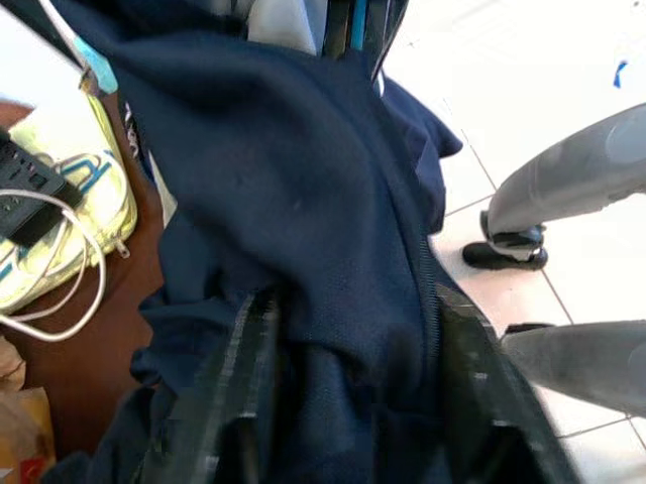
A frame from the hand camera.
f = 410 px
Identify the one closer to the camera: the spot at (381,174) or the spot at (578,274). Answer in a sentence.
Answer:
Checking the spot at (381,174) against the spot at (578,274), the one with less depth is the spot at (381,174).
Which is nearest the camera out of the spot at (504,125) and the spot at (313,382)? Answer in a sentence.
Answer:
In this photo, of the spot at (504,125) and the spot at (313,382), the one closer to the camera is the spot at (313,382).
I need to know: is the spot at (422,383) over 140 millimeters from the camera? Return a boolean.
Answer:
false
